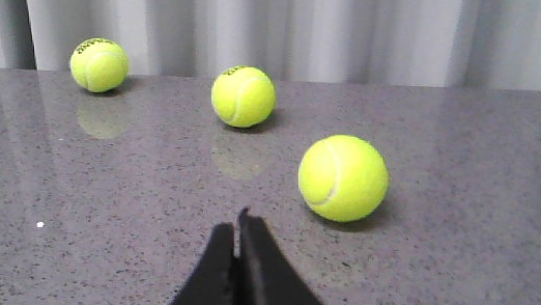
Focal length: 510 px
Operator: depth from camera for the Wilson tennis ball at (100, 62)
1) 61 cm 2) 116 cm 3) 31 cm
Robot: 1
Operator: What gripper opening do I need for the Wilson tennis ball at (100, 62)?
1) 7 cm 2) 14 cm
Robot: 1
